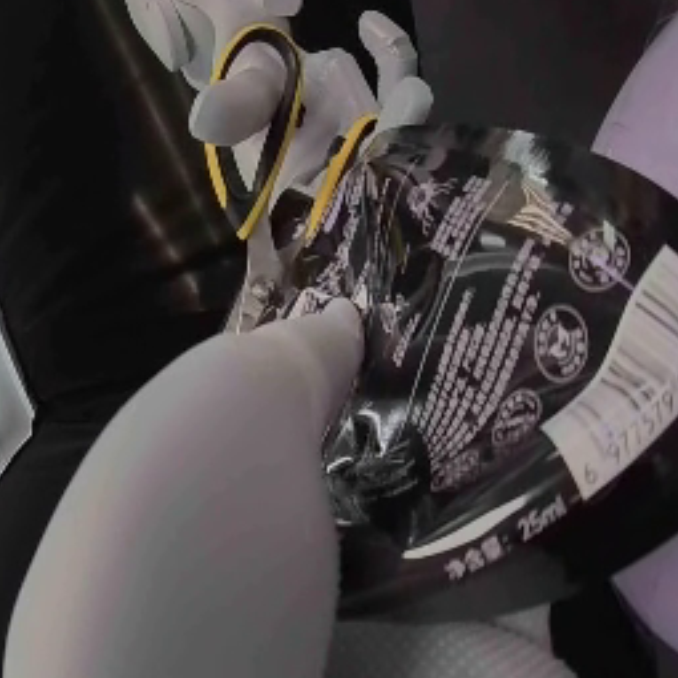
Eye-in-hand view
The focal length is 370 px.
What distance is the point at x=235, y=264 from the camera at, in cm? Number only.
110.5

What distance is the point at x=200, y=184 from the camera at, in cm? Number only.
102.0

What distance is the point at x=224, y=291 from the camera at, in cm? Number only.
114.6

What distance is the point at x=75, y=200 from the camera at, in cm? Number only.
96.6

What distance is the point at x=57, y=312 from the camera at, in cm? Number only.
108.5

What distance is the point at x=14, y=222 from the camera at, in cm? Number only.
94.6

